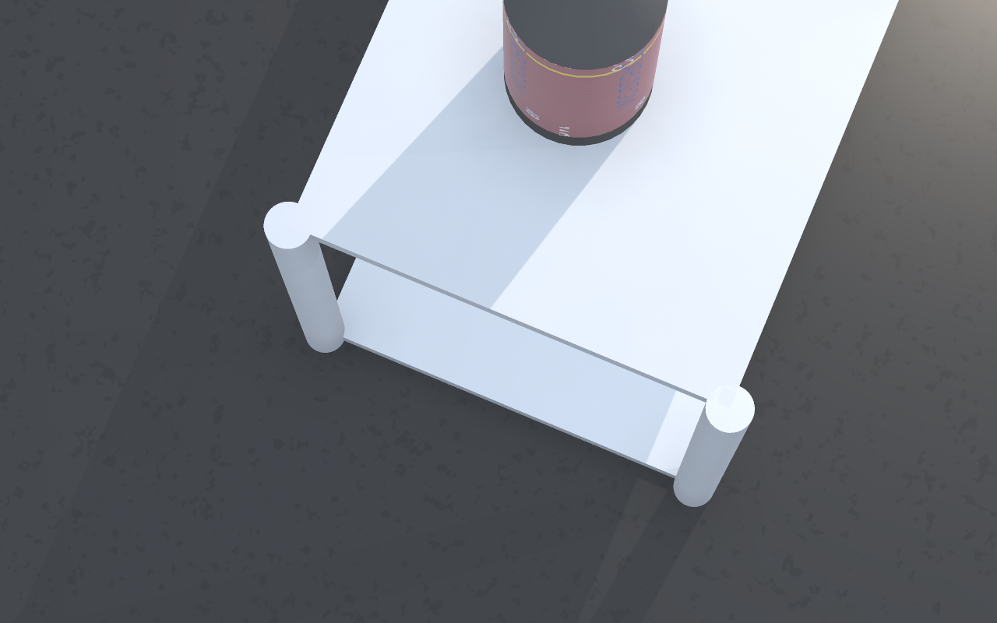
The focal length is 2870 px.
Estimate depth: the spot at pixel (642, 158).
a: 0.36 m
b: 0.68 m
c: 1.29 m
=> c
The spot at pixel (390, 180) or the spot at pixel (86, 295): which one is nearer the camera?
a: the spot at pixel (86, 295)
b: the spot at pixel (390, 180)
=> b
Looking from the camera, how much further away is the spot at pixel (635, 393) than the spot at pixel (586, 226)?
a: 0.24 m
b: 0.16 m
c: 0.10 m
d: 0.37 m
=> a
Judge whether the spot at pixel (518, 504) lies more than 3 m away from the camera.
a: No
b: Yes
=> a
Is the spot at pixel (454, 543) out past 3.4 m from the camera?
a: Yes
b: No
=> b
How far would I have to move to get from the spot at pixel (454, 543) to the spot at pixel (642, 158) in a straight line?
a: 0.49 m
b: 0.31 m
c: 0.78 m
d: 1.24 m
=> b
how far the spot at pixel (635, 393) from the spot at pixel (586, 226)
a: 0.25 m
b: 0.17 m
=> a
